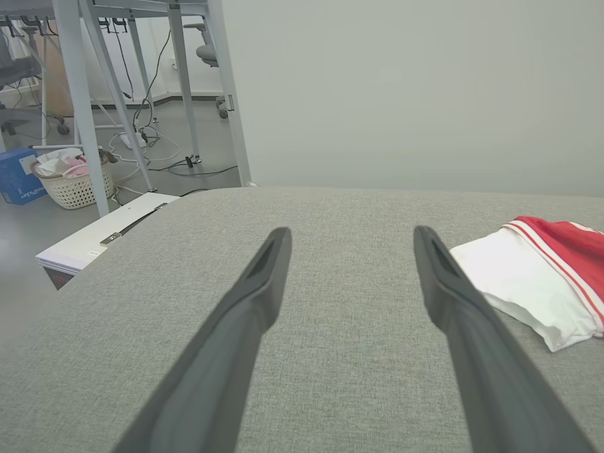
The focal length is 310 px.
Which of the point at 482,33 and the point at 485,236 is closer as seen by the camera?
the point at 485,236

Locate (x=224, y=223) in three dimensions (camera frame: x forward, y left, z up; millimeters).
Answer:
(416, 101, 5)

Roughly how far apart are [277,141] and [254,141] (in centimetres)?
5.8

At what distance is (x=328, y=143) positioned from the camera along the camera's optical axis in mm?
698

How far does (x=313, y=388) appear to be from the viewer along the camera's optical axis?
0.709 ft

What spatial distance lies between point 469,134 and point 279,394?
61.6 centimetres

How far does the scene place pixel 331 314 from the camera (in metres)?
0.26

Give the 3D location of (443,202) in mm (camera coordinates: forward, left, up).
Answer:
(411, -199, 34)

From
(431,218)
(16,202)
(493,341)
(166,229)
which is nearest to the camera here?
(493,341)

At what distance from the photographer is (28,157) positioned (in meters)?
1.37

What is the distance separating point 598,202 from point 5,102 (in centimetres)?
338.6

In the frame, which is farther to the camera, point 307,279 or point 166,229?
point 166,229

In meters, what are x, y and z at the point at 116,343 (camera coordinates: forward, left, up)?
(0.271, 0.153, -0.096)

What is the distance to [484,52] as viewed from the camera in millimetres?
516

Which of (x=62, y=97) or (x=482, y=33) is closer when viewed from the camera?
(x=482, y=33)

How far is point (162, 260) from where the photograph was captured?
364 mm

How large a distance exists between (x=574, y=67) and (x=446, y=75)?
0.23 meters

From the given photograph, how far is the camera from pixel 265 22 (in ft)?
1.95

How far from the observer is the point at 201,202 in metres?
0.49

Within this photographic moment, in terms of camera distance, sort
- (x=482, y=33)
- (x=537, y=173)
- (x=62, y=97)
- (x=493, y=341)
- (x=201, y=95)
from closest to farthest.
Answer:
(x=493, y=341) → (x=482, y=33) → (x=537, y=173) → (x=62, y=97) → (x=201, y=95)

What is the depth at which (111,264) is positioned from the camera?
1.242 ft

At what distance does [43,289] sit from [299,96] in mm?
928

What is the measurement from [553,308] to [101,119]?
3.07 metres
